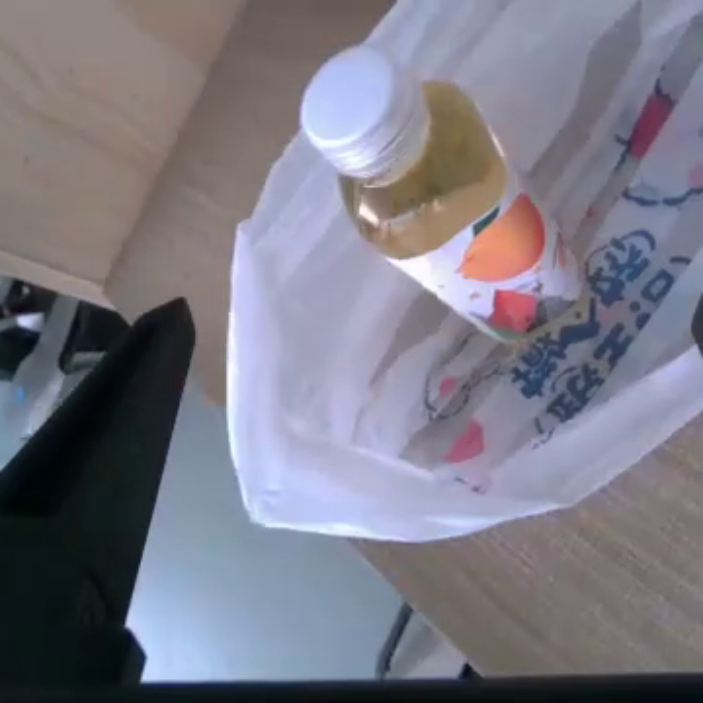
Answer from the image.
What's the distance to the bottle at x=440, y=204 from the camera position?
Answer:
8.9 in.
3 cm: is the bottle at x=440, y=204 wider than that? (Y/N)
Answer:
Y.
